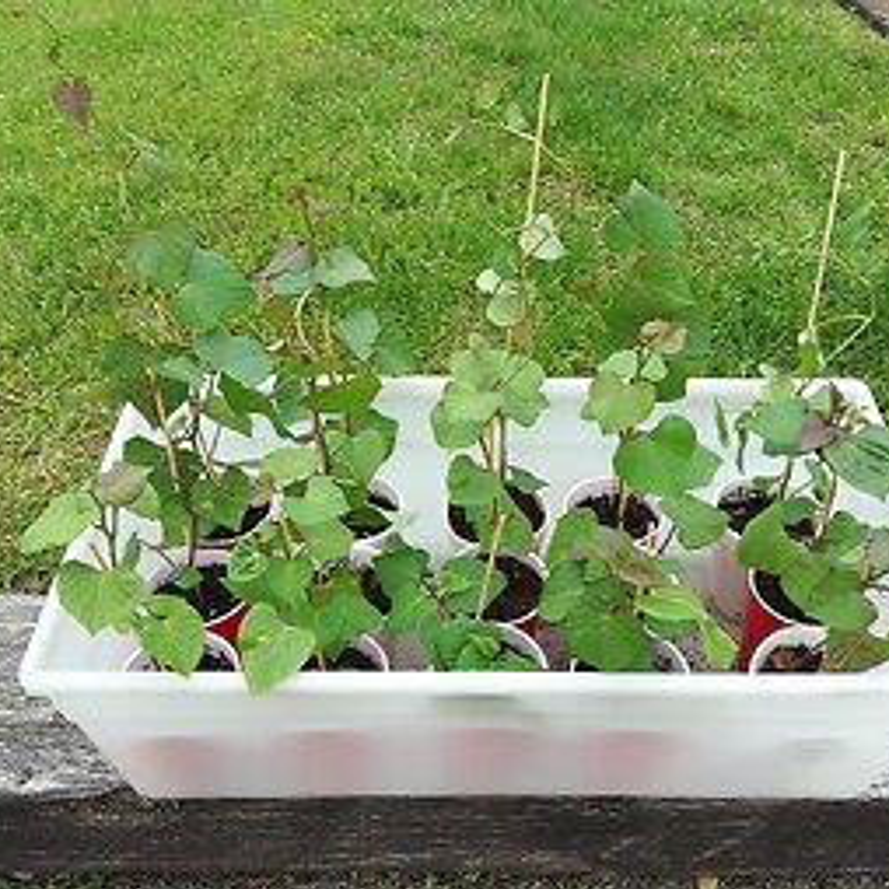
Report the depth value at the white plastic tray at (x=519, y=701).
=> Close to 150.6 cm.
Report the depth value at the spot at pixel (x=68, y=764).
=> Close to 171.4 cm.
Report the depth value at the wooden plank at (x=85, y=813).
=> Close to 171.7 cm.
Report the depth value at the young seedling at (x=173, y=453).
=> Close to 156.6 cm.
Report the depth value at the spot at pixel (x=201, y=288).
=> Close to 146.2 cm.
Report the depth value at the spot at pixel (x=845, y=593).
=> Close to 151.7 cm.
